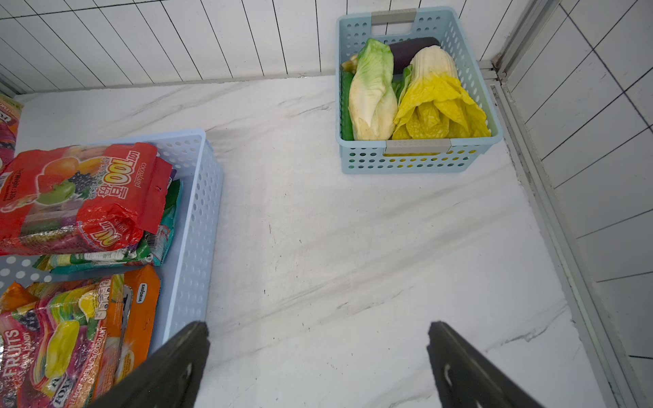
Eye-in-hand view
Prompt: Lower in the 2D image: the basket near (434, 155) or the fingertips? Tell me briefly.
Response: In the 2D image, the fingertips appear lower than the basket near (434, 155).

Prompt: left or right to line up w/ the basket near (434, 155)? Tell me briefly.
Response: To center on the basket near (434, 155), the arm must translate right.

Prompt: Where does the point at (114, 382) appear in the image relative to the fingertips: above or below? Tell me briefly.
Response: In the image, the point at (114, 382) is below the fingertips.

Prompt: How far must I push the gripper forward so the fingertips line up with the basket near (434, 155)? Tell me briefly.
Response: Along the tool axis, the basket near (434, 155) sits beyond the tool tip by 9.9 in.

